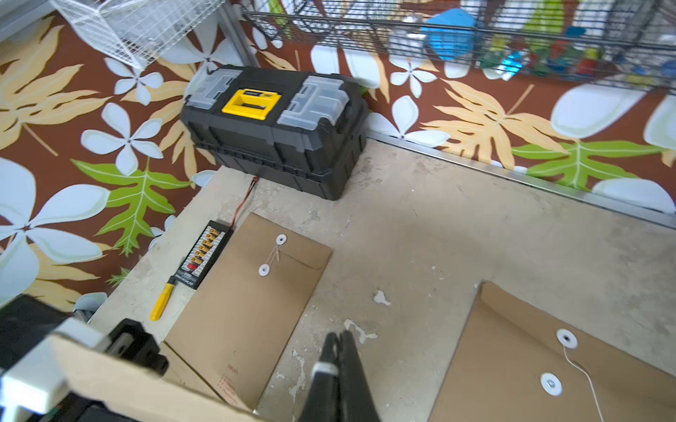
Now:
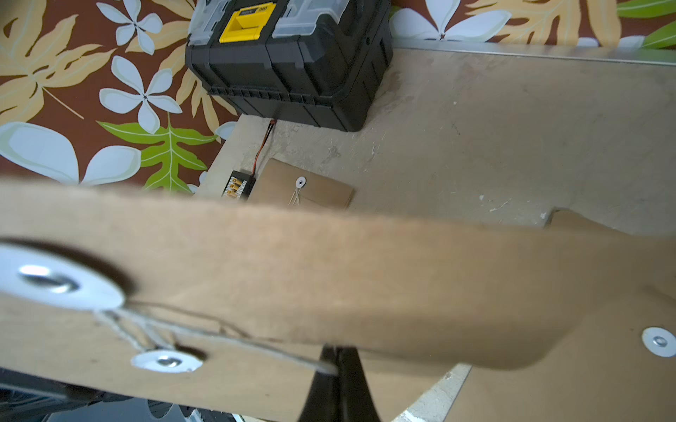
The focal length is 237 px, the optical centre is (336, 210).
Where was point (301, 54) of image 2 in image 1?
[303, 142]
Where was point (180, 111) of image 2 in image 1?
[161, 156]
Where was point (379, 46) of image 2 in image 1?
[358, 139]
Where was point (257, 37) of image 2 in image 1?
[262, 118]
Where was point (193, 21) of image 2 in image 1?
[192, 84]
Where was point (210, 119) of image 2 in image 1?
[189, 166]
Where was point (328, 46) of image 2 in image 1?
[325, 140]
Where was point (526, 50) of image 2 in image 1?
[459, 160]
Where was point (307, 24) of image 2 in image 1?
[309, 121]
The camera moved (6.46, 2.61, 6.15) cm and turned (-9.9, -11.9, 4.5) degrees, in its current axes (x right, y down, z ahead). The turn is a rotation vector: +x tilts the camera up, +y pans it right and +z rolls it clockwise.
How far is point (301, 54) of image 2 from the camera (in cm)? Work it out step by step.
Match in image 1: (303, 142)
Lens distortion: small, but non-square pixels can throw off triangulation
Depth by eye ≈ 33.6 cm
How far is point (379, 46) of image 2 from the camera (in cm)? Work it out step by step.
Match in image 1: (358, 139)
Lens distortion: small, but non-square pixels can throw off triangulation
Depth by eye ≈ 43.2 cm
